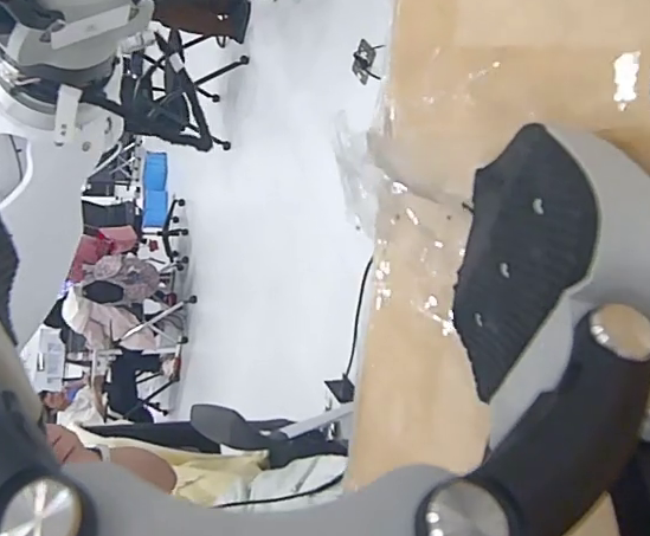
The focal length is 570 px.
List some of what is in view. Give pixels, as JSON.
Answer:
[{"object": "crumpled clear tape", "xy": [420, 199]}]

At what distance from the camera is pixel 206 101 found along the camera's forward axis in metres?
3.349

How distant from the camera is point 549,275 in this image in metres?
0.085

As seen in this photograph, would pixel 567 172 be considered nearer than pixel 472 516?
No

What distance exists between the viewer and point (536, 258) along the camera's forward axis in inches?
3.48

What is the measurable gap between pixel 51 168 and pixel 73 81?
6.8 centimetres

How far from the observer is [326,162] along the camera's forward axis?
6.520ft

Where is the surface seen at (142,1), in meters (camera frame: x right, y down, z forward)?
(-0.084, -0.118, 0.231)

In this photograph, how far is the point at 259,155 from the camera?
2.607m

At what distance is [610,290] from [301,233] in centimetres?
212.0

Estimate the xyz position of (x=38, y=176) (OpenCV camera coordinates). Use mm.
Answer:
(-167, -50, 309)

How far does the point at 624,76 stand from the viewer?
3.86 inches

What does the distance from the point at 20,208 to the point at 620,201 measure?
32.0 centimetres

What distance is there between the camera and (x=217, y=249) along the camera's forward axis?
320.8cm

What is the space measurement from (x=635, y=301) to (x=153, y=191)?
427.1 cm

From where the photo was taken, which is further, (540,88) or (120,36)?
(120,36)

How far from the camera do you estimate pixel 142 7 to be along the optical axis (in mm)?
237

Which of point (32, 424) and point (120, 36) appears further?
point (120, 36)
